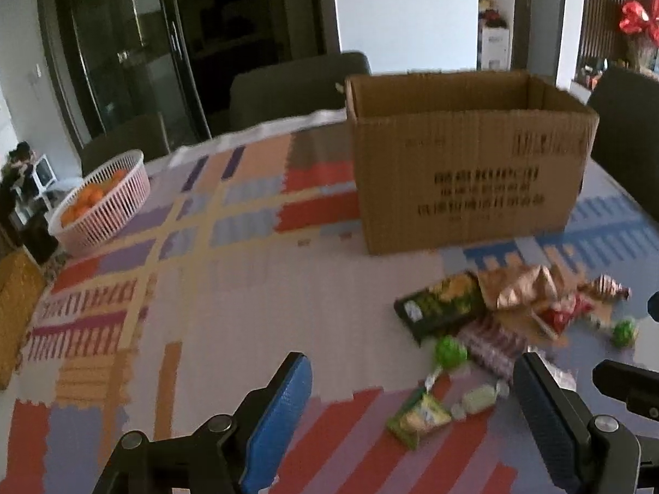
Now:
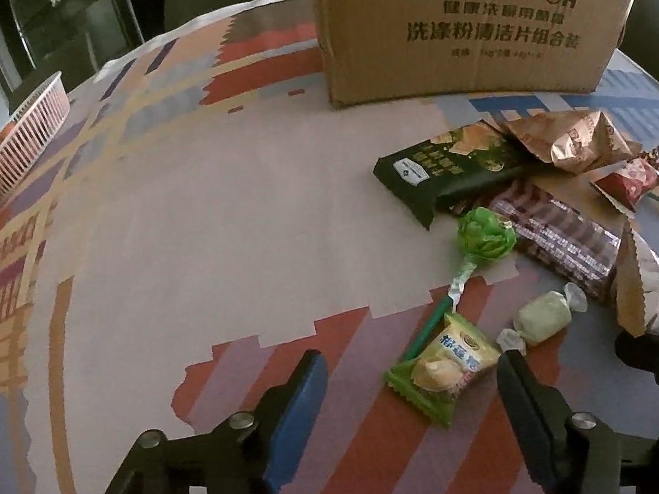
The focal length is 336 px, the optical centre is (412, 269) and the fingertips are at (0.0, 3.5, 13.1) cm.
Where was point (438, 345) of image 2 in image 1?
[415, 409]
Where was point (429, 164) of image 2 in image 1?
[424, 307]
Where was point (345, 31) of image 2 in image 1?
[375, 210]
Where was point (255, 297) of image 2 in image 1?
[318, 376]
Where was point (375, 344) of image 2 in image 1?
[383, 406]
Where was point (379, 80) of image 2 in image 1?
[400, 239]
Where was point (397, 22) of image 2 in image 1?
[410, 204]
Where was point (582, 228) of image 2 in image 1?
[515, 347]
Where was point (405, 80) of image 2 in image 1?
[417, 239]
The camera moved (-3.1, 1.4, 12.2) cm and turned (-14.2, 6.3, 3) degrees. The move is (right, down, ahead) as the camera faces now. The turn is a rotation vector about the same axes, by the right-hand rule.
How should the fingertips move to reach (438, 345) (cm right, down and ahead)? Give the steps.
Match in image 1: (415, 409)
Lens distortion: small
Corrected for the turn = (415, 409) rotated by (14.2, -6.3, -3) degrees = (384, 320)
Shift in x = 384 - 438 = -54 px
Pixels from centre = 384 - 412 = -28 px
Depth = (focal length * move right - pixels from centre * move ahead) / shift = (336 * (-3.1) - (-28) * 12.2) / (-54) = (-1041.6 - (-341.6)) / (-54) = -700 / (-54) = 13.0 cm
Right of the camera = (x - centre x) * depth / focal length = (438 - 412) * 13.0 / 336 = 1.0 cm
Down from the camera = (y - centre y) * depth / focal length = (345 - 269) * 13.0 / 336 = 2.9 cm
From the fingertips = (right, down, depth) - fingertips = (1.0, 2.9, 13.0) - (0.0, 3.5, 13.1) = (1.0, -0.6, -0.1) cm
If I closed now, would that point be between the fingertips? yes
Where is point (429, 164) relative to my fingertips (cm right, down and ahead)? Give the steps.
Match in image 1: (424, 307)
Lens distortion: small
Corrected for the turn = (424, 307) rotated by (14.2, -6.3, -3) degrees = (387, 224)
Shift in y = 224 - 164 = 60 px
Pixels from centre = 224 - 269 = -45 px
Depth = (focal length * move down - pixels from centre * move ahead) / shift = (336 * 1.4 - (-45) * 12.2) / 60 = (470.4 - (-549)) / 60 = 1019.4 / 60 = 17.0 cm
Right of the camera ~ 0.9 cm
Down from the camera ~ -5.5 cm
From the fingertips = (right, down, depth) - fingertips = (0.9, -5.5, 17.0) - (0.0, 3.5, 13.1) = (0.9, -9.0, 3.9) cm
If I closed now, would that point be between the fingertips? no
